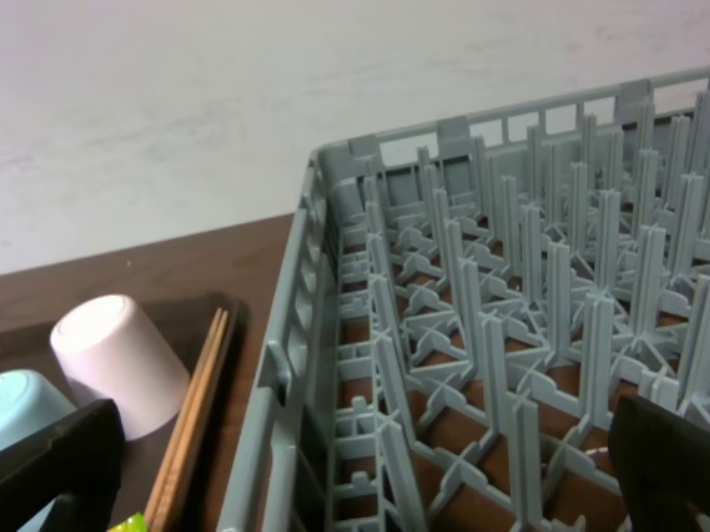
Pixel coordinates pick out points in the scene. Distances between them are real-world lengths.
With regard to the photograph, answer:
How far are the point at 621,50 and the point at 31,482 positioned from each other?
0.645 m

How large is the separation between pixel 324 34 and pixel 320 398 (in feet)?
1.313

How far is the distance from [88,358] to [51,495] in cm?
26.3

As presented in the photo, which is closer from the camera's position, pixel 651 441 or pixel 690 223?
pixel 651 441

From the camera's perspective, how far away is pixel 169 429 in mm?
338

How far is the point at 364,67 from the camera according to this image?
1.755 feet

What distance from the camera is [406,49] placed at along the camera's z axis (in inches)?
20.77

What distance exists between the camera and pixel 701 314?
0.753ft

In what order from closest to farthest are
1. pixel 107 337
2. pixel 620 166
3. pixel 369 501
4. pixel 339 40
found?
pixel 369 501 → pixel 107 337 → pixel 620 166 → pixel 339 40

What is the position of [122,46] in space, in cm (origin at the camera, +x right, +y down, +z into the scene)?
(-25.0, -23.6, 51.7)

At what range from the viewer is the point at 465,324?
309 mm

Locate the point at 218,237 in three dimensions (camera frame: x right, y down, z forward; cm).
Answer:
(-16.7, -3.5, 59.3)

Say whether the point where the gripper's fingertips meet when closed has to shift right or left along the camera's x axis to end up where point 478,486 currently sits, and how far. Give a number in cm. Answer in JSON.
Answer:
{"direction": "right", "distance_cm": 6.4}

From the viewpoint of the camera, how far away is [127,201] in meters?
0.602

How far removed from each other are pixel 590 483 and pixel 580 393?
0.047 m

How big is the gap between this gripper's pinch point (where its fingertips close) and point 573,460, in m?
0.191

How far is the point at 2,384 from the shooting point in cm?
27.4

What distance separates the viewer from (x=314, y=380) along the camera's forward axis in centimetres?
29.0

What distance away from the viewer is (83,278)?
57.9cm

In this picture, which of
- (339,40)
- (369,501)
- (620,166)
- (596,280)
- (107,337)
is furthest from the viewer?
(339,40)

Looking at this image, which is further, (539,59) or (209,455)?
(539,59)

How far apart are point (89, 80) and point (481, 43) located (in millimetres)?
436

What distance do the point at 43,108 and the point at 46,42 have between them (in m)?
0.072

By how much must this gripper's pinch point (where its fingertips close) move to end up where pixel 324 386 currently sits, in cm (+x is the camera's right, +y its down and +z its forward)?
(-2.1, 4.3, 21.3)

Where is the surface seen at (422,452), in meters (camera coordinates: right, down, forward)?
(0.039, 0.108, 0.276)

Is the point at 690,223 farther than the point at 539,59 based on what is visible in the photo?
No

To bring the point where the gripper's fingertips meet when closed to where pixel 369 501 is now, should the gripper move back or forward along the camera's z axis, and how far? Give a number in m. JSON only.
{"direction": "back", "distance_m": 0.028}
